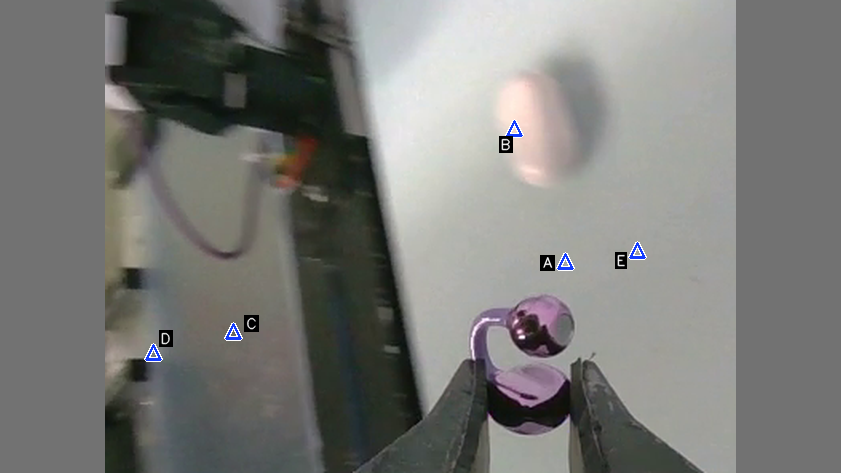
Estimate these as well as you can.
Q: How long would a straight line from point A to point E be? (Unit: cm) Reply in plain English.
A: Roughly 4.6 cm.
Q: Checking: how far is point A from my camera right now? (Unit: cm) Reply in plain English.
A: About 35.8 cm.
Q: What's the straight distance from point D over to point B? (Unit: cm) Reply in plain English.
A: Best guess: 63.2 cm.
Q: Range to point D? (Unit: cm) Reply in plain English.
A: About 85.2 cm from the camera.
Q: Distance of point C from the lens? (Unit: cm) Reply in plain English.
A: Depth: 67.3 cm.
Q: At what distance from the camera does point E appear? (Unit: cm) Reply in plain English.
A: The depth is 32.2 cm.
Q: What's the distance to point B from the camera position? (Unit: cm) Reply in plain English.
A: 36.7 cm from the camera.
